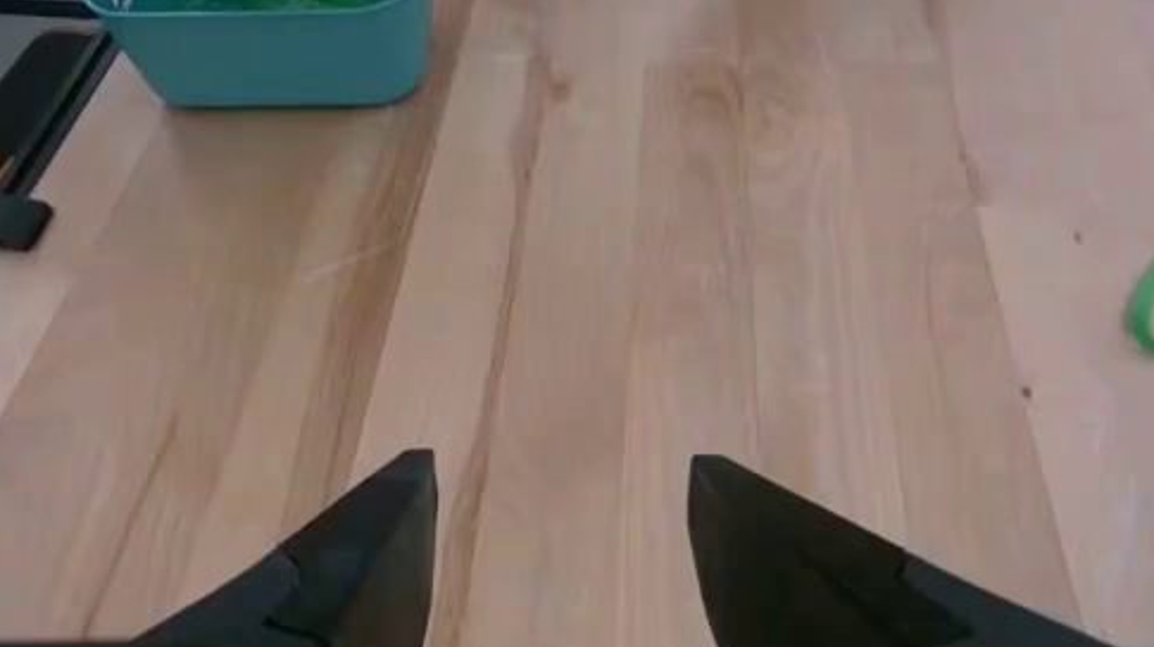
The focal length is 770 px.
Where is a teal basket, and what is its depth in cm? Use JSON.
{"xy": [329, 55], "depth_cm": 34.0}
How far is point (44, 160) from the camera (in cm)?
36.2
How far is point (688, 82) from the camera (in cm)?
37.3
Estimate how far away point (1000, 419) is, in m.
0.268
